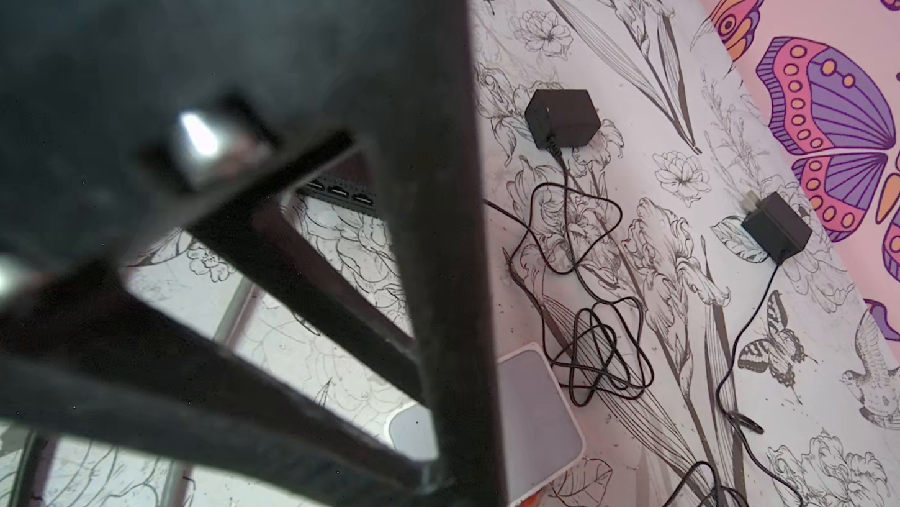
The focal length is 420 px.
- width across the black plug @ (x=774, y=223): 0.053 m
